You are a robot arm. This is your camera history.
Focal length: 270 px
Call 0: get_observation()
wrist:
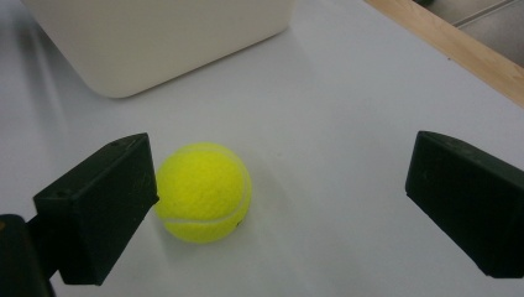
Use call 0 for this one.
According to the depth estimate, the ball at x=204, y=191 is 6.2 inches from the camera.
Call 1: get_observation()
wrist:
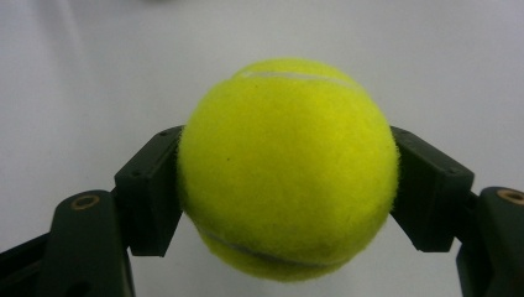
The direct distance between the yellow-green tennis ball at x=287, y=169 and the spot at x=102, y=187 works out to 5.9 inches.
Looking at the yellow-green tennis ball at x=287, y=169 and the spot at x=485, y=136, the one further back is the spot at x=485, y=136.
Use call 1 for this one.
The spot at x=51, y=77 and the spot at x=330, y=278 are 8.6 inches apart.
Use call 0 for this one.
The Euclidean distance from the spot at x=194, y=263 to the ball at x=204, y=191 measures 2.7 inches.
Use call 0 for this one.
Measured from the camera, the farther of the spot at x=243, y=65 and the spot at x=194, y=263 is the spot at x=243, y=65.
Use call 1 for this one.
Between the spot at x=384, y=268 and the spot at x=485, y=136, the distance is 4.1 inches.
